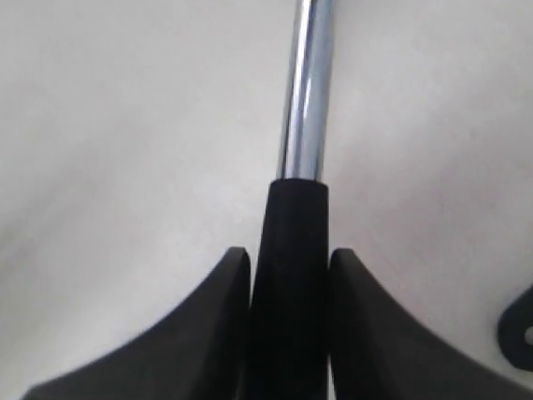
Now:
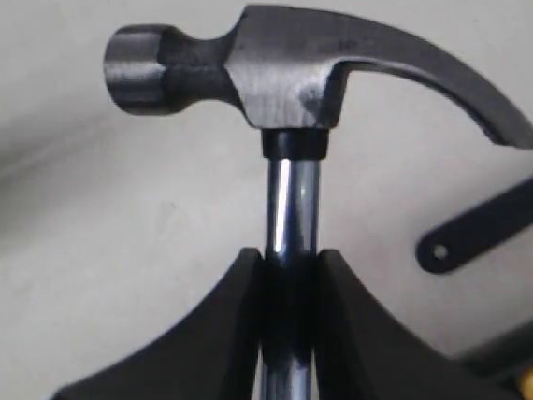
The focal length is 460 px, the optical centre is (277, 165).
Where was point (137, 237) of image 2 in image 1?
hidden
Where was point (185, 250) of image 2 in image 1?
hidden
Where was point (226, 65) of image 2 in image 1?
moved
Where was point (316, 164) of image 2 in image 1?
moved
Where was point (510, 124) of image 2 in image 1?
moved
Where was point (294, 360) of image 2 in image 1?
moved
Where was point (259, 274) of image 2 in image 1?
on the gripper
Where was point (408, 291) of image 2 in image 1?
hidden
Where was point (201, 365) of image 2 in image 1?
on the gripper
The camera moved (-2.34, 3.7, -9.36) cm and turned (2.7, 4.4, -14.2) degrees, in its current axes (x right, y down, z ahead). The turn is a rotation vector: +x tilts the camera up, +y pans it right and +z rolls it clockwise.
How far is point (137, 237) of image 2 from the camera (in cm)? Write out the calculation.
Same point in image 1: hidden, so can't triangulate
Estimated depth ≈ 28.0 cm
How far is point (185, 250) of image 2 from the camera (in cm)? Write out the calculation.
Same point in image 1: hidden, so can't triangulate
Estimated depth ≈ 27.7 cm
